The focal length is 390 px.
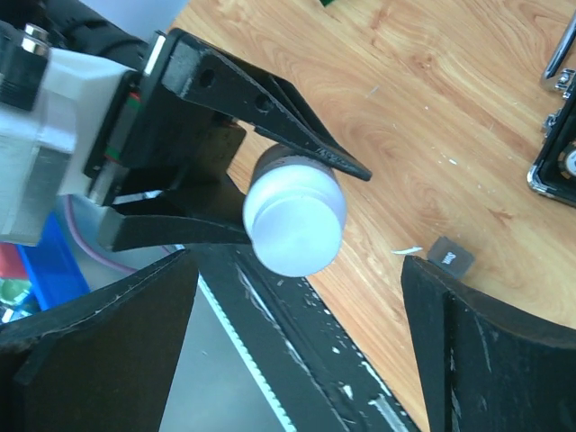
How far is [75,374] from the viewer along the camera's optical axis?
0.257 ft

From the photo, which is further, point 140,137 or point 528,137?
point 528,137

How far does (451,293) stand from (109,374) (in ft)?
0.276

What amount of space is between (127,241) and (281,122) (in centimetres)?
8.9

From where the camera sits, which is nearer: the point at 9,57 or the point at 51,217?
the point at 9,57

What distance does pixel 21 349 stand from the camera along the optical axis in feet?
0.213

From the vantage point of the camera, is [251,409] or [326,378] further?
[251,409]

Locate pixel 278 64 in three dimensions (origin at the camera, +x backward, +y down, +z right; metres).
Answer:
(-0.537, -0.211, -0.012)

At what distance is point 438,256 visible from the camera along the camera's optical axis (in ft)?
1.210

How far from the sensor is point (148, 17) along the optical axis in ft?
2.321

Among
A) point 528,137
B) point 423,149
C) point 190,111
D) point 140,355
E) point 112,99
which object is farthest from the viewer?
point 423,149

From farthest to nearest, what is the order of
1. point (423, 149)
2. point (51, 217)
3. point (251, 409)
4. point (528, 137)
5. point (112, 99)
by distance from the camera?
point (51, 217) → point (251, 409) → point (423, 149) → point (528, 137) → point (112, 99)

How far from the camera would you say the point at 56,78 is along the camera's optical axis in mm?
135

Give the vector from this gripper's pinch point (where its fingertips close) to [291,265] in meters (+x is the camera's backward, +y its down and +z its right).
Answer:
(-0.019, 0.004, -0.002)

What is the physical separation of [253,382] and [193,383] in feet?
0.318

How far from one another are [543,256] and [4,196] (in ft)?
1.295

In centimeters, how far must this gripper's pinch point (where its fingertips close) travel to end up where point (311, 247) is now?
1.8

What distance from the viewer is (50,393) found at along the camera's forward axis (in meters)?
0.072

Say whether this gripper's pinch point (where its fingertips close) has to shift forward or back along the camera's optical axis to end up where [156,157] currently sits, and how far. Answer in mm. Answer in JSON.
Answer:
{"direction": "forward", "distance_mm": 29}

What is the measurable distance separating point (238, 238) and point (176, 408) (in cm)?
41.9

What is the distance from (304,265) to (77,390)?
103 millimetres

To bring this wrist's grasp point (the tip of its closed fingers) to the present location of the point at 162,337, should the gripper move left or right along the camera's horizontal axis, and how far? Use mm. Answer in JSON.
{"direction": "left", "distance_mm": 42}

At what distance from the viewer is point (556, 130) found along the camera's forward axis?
321 millimetres

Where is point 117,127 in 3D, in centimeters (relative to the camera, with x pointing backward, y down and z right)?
(-16.0, -3.6, -6.8)

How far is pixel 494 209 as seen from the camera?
14.60 inches

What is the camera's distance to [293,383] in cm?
44.7

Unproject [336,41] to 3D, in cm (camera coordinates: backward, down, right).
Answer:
(-49.6, -22.6, 6.3)
